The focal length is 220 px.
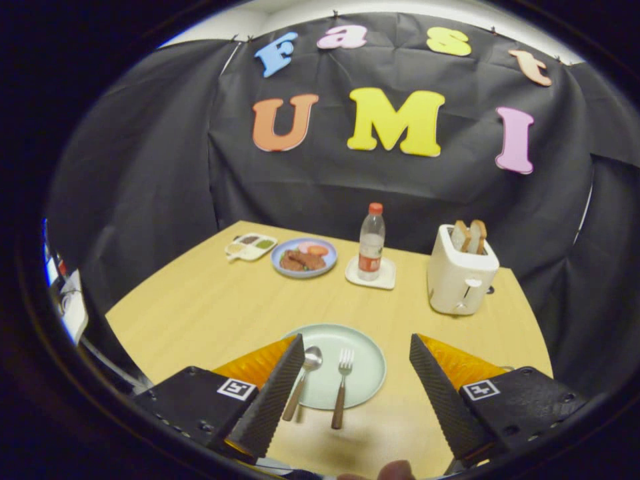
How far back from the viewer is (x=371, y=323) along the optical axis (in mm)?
417

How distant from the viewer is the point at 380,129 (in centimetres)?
66.4

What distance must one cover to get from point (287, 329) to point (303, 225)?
1.958ft

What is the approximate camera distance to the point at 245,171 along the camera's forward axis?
92.8 centimetres

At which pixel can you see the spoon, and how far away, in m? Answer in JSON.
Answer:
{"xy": [303, 379], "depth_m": 0.285}

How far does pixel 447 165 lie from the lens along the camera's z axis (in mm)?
612

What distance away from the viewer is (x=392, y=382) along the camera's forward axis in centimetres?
27.1

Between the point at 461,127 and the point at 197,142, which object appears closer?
the point at 461,127

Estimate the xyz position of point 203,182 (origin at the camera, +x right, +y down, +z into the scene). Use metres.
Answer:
(-0.630, -0.340, 0.966)

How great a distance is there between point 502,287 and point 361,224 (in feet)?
1.93

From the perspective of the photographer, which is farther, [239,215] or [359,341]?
[239,215]

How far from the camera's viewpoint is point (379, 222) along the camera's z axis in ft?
1.56

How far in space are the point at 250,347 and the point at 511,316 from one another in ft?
2.07

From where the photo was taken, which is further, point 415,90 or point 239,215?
point 239,215

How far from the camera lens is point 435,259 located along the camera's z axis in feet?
1.62

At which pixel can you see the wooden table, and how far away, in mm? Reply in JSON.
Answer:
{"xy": [209, 307], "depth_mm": 461}

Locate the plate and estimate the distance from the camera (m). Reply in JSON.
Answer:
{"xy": [365, 373], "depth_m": 0.293}

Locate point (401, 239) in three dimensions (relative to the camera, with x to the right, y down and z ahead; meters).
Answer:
(0.312, -0.002, 0.791)

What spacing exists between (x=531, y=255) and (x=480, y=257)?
552mm

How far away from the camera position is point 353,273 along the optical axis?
0.59 m

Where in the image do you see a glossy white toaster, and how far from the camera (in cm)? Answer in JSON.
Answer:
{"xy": [463, 277], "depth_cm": 35.2}
